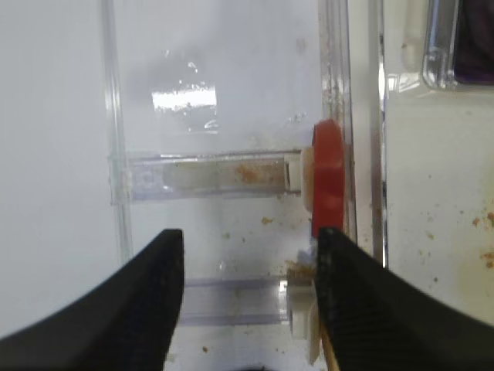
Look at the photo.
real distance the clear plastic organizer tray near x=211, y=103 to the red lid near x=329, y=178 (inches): 4.4
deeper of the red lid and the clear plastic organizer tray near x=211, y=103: clear plastic organizer tray
